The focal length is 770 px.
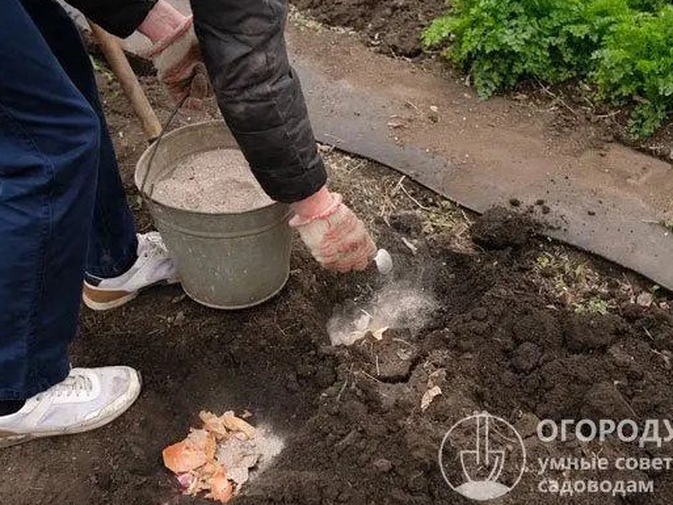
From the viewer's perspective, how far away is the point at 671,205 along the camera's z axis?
3.49 meters

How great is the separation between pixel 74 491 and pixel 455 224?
1912 millimetres

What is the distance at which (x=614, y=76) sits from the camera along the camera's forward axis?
3956 mm

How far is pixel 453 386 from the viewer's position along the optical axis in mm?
2745

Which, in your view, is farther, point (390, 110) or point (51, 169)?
point (390, 110)

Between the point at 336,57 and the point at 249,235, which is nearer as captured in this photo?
the point at 249,235

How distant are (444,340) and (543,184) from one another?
1097 mm

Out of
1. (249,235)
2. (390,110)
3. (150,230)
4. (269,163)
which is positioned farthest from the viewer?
(390,110)

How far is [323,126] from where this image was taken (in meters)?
4.00

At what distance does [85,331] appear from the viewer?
9.96ft

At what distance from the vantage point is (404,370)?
285 centimetres

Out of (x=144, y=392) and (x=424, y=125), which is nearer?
(x=144, y=392)

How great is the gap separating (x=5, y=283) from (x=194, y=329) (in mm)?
900

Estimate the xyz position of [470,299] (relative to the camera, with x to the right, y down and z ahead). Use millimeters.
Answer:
(546, 193, 3137)

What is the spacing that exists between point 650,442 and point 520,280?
0.84 meters

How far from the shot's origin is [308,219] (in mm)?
2264

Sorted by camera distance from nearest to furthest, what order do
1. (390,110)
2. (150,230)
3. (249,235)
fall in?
(249,235), (150,230), (390,110)

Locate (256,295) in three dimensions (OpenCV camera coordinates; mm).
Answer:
(-303, 164, 2928)

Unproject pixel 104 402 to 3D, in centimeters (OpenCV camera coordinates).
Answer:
(-80, 51, 265)

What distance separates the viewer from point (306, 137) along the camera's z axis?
209 cm

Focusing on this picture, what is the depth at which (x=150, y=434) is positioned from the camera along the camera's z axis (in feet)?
8.81

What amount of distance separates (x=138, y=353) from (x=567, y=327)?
5.35 ft

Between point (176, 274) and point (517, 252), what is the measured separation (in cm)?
143
